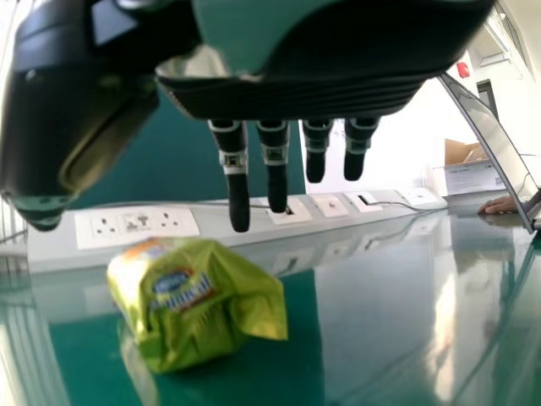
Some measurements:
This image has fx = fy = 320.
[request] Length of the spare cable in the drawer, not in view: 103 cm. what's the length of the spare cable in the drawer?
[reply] The spare cable in the drawer is 103 cm long.
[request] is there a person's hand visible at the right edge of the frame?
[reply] Yes, part of a hand is visible at the right edge.
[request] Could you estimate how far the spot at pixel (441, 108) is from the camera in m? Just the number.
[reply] 1.38
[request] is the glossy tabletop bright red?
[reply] No, the glossy tabletop is green.
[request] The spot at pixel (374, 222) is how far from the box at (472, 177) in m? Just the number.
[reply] 0.50
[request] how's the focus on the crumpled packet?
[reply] Slightly blurry.
